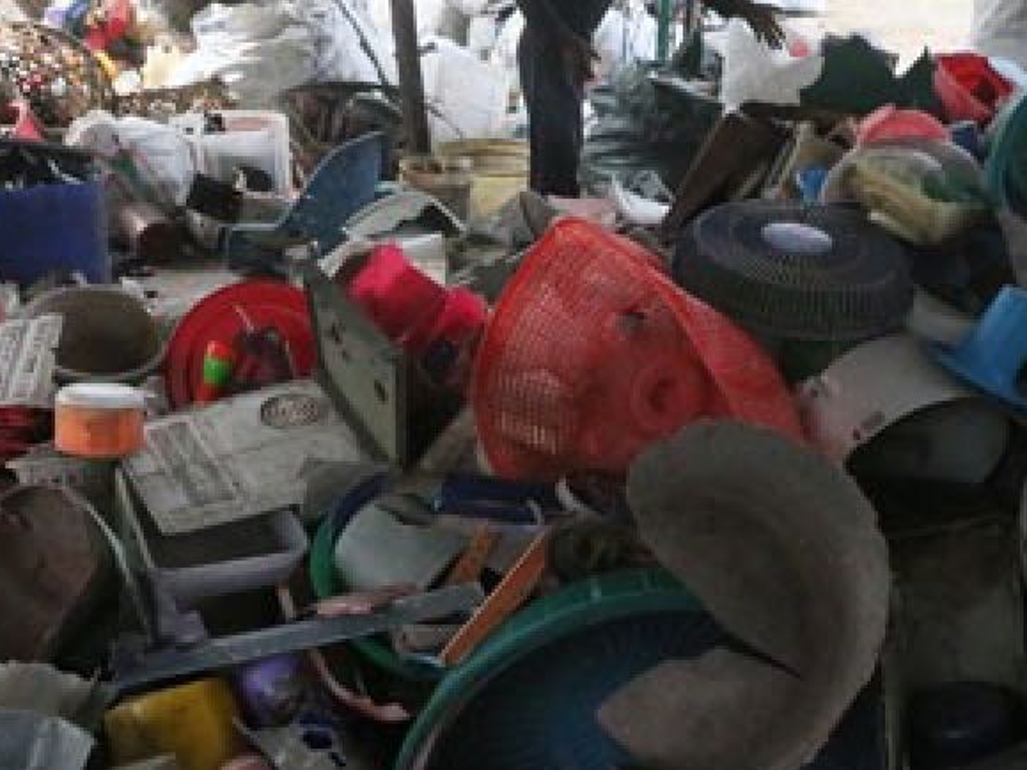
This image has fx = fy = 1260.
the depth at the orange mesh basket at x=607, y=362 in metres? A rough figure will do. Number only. 1.3
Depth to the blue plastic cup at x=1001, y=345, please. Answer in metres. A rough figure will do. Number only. 1.3
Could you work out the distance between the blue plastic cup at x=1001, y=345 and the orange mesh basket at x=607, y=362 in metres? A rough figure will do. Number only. 0.4
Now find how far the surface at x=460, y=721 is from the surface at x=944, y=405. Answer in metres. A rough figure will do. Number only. 0.6
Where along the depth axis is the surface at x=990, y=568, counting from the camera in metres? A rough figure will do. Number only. 1.3
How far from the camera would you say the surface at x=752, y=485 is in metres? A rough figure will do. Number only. 1.1
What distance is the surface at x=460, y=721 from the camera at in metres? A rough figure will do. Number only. 1.2
